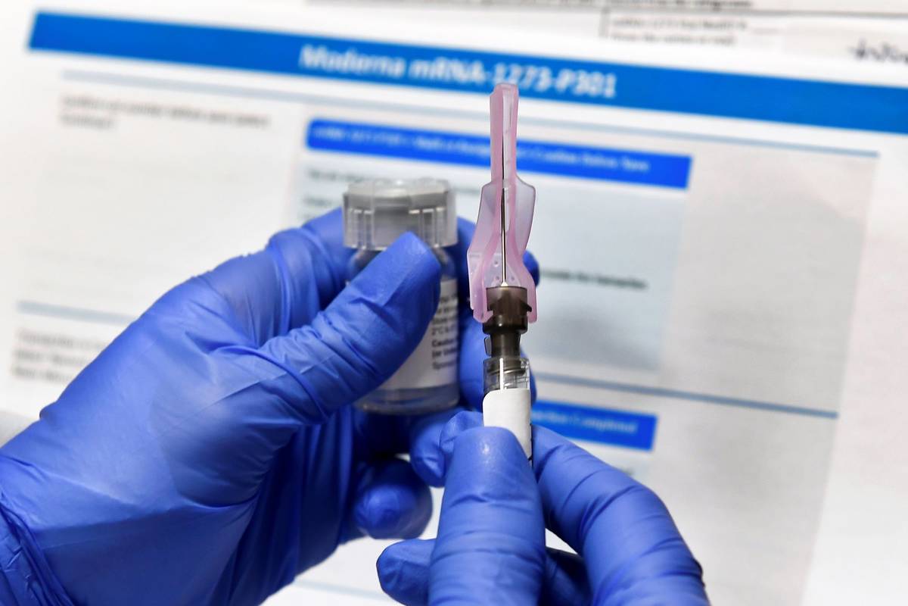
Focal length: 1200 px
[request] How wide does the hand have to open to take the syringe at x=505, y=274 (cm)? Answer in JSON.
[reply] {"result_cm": 1.1}
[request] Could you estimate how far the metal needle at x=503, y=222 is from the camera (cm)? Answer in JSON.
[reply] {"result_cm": 21.5}
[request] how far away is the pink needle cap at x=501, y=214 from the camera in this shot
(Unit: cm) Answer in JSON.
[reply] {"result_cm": 21.5}
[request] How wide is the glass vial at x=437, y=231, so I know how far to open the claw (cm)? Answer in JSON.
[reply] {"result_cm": 2.1}
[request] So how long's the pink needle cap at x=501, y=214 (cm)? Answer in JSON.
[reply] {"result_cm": 4.2}
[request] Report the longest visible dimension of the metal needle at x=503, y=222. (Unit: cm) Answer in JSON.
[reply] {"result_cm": 2.6}
